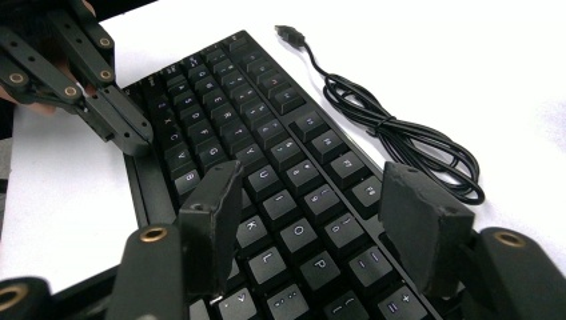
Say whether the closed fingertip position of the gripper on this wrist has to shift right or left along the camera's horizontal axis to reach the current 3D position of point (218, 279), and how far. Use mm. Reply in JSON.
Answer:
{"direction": "left", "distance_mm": 24}

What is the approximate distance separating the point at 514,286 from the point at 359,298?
0.260ft

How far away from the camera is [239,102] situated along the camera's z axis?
20.0cm

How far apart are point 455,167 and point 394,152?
3.4cm

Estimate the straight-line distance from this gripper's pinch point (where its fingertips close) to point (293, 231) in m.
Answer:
0.037

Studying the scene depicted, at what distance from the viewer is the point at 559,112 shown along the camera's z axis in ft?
0.578

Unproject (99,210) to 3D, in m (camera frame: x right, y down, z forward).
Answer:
(-0.121, 0.033, 0.190)

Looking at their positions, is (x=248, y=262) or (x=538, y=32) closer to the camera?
(x=248, y=262)

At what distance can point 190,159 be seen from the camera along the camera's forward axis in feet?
0.584

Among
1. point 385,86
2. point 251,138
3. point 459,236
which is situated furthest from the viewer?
point 385,86

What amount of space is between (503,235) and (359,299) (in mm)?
72

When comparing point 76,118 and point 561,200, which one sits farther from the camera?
point 76,118

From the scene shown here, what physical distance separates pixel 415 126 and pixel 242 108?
0.110 meters

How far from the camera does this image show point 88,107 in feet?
0.544

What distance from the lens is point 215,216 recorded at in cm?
6.9

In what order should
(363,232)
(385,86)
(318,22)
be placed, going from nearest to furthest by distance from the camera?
(363,232) < (385,86) < (318,22)

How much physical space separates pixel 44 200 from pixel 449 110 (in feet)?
0.938

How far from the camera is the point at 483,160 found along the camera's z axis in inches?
6.52

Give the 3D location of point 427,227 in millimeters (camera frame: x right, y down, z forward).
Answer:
(35, 16, 70)

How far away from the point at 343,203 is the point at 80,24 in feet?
0.623

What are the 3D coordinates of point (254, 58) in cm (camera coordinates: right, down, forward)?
(-2.2, -8.0, 22.7)

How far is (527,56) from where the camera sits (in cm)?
20.9

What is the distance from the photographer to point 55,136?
244 mm

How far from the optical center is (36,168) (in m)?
0.225

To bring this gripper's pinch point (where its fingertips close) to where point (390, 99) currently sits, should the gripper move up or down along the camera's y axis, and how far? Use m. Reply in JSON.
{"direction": "up", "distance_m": 0.050}

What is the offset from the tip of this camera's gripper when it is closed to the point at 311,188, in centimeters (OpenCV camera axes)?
(0.6, 0.8, 4.0)

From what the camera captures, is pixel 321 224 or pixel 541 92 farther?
pixel 541 92
